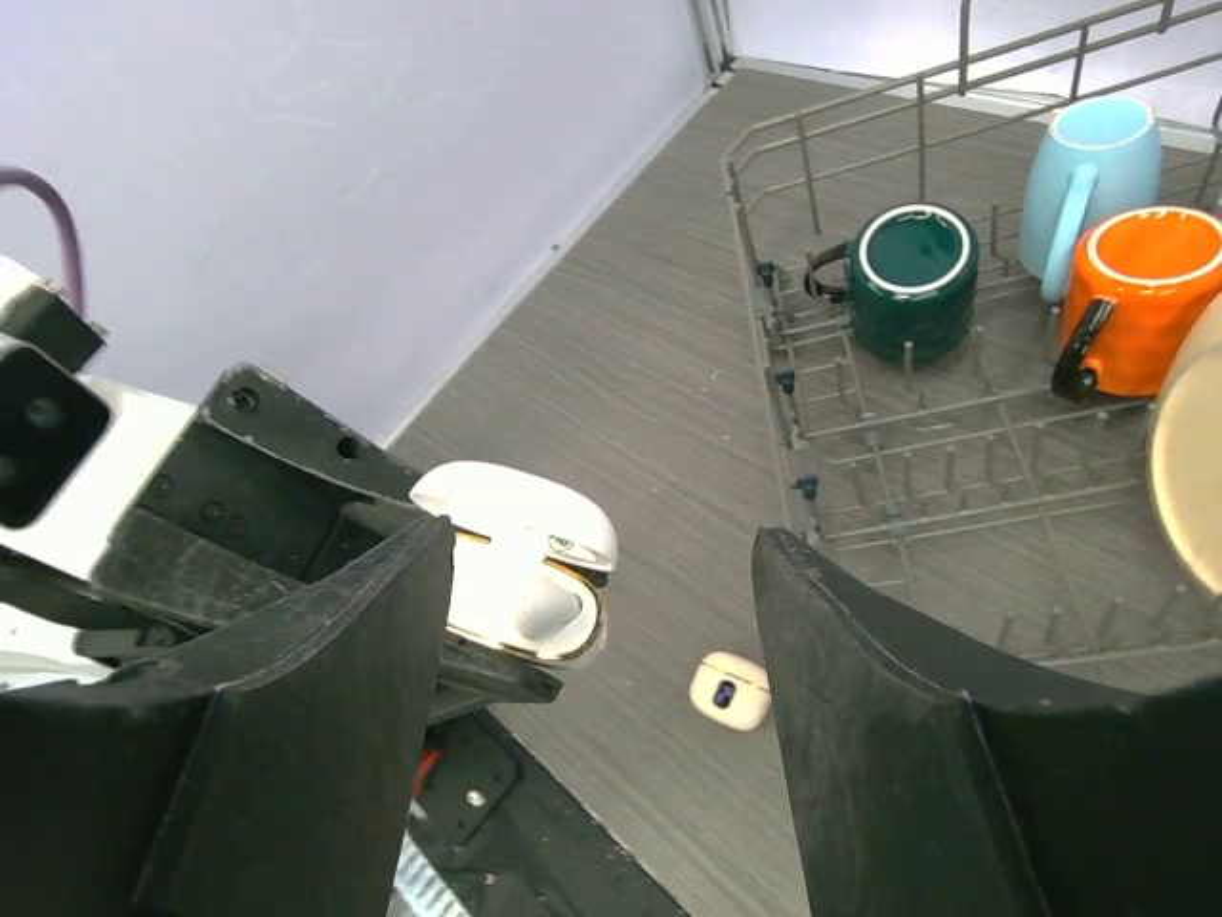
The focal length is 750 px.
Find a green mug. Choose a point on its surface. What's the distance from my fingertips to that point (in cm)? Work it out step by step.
Where the fingertips would meet: at (599, 548), depth ≈ 14.9 cm
Green mug: at (913, 258), depth ≈ 49.1 cm
Forward = object depth - fingertip depth = 49.1 - 14.9 = 34.2 cm
Right of the fingertips ≈ 20.1 cm
Down from the fingertips ≈ -14.9 cm
Total distance = sqrt(forward^2 + right^2 + down^2) = sqrt(34.2^2 + 20.1^2 + (-14.9)^2) = 42.4 cm
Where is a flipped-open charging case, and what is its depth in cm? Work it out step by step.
Location: (537, 545)
Edge pixels: (491, 646), (526, 472)
Size in the image = sqrt((526 - 491)^2 + (646 - 472)^2) = 177 px
Real size ≈ 4.2 cm
Depth = focal length * real size / size in the image = 750 * 4.2 / 177 = 17.8 cm
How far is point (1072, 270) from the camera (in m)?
0.460
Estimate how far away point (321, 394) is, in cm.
74.7
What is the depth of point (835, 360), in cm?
57.9
